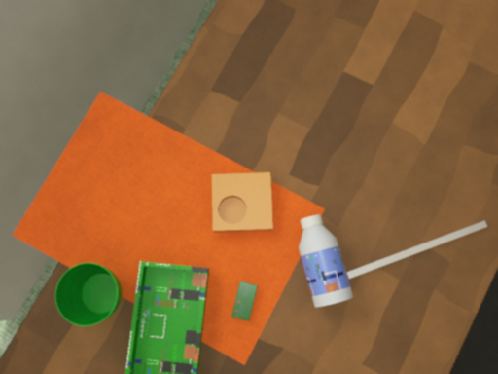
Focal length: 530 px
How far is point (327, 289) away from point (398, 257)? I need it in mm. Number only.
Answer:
131
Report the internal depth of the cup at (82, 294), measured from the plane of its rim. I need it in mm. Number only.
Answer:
73
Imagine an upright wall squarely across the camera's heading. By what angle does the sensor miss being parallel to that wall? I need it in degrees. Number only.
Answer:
80
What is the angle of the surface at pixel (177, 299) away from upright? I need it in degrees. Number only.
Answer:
90
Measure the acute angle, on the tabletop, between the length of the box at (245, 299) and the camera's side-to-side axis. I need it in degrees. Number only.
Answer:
76
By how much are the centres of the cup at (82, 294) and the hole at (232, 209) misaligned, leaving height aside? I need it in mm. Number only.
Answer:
221
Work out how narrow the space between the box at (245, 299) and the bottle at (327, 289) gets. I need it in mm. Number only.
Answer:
70
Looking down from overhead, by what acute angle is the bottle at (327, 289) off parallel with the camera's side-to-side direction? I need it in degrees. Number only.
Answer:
75
